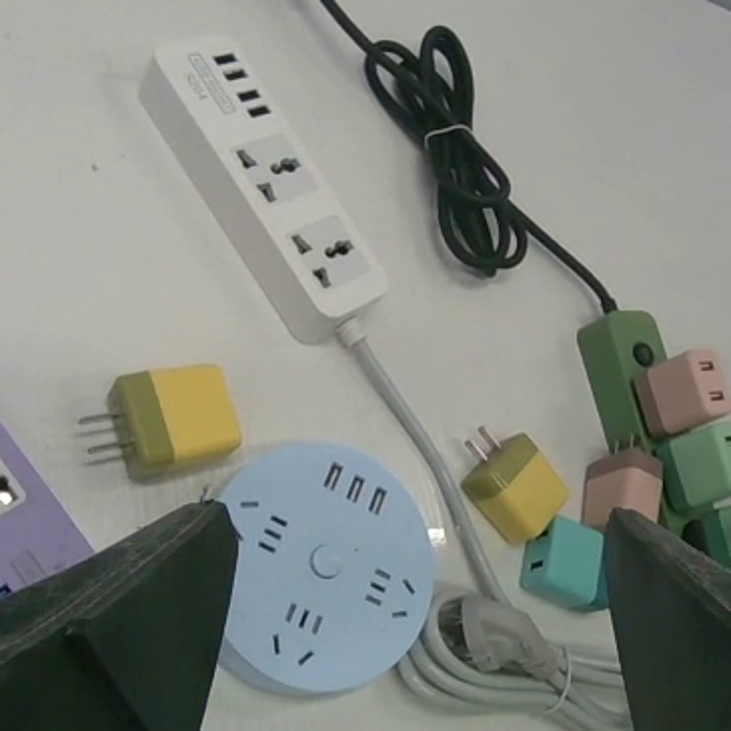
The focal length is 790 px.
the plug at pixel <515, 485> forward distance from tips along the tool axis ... 153 mm.
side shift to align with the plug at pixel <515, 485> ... Right: 41 mm.
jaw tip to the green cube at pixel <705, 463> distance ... 321 mm.
